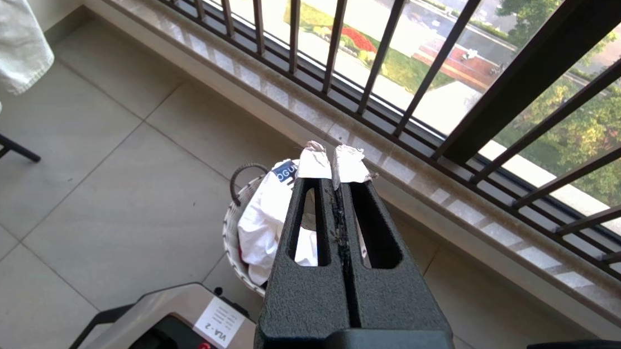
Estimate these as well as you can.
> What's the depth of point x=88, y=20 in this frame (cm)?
Approximately 150.6 cm.
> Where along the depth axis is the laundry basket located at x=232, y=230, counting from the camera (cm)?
Approximately 93.9 cm.
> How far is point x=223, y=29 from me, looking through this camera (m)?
Approximately 1.193 m.
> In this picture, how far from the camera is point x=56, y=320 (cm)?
Approximately 111.2 cm.
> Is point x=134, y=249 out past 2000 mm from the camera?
No.
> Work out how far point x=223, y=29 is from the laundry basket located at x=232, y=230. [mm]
Approximately 686 mm.
